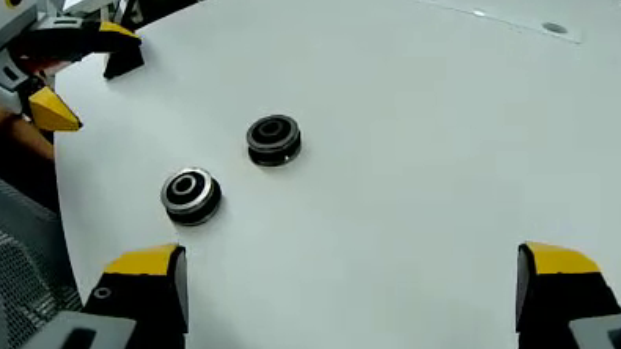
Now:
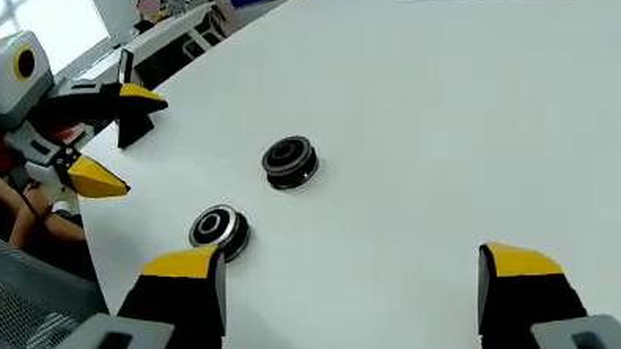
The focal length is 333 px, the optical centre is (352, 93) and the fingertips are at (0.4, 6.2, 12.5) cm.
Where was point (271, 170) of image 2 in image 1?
[254, 145]
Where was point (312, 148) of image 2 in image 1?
[298, 131]
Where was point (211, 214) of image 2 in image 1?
[186, 175]
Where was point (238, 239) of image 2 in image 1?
[209, 206]
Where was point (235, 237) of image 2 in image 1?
[208, 203]
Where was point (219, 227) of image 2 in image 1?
[193, 190]
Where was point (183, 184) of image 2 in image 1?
[162, 133]
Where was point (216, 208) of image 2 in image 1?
[192, 170]
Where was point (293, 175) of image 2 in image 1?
[275, 154]
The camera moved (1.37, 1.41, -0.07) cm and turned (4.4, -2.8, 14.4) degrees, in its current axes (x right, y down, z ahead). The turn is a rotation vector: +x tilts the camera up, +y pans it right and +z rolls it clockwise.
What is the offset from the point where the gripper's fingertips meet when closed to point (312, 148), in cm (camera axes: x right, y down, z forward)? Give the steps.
Same point in image 1: (298, 131)
Lens distortion: small
Without the rotation = (298, 131) rotated by (-4.4, 2.8, -14.4) degrees = (328, 167)
Shift in y = 167 - 148 = 19 px
Pixels from centre = 167 - 93 = 74 px
Depth = (focal length * move down - pixels from centre * move ahead) / shift = (333 * 1.41 - 74 * (-0.07)) / 19 = (469.53 - (-5.18)) / 19 = 474.71 / 19 = 25.0 cm
Right of the camera = (x - centre x) * depth / focal length = (312 - 352) * 25.0 / 333 = -3.0 cm
Down from the camera = (y - centre y) * depth / focal length = (148 - 93) * 25.0 / 333 = 4.1 cm
From the fingertips = (right, down, depth) - fingertips = (-3.0, 4.1, 25.0) - (0.4, 6.2, 12.5) = (-3.4, -2.1, 12.5) cm
Would the fingertips close on that exact spot? no
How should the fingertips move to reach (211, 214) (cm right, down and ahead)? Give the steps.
Same point in image 1: (186, 175)
Lens distortion: noticeable, but triangulation still works here
Without the rotation = (186, 175) rotated by (-4.4, 2.8, -14.4) degrees = (230, 238)
Shift in y = 238 - 214 = 24 px
Pixels from centre = 238 - 93 = 145 px
Depth = (focal length * move down - pixels from centre * move ahead) / shift = (333 * 1.41 - 145 * (-0.07)) / 24 = (469.53 - (-10.15)) / 24 = 479.68 / 24 = 20.0 cm
Right of the camera: about -9.5 cm
Down from the camera: about 8.2 cm
From the fingertips = (right, down, depth) - fingertips = (-9.5, 8.2, 20.0) - (0.4, 6.2, 12.5) = (-9.9, 2.0, 7.5) cm
Would the fingertips close on that exact spot? no
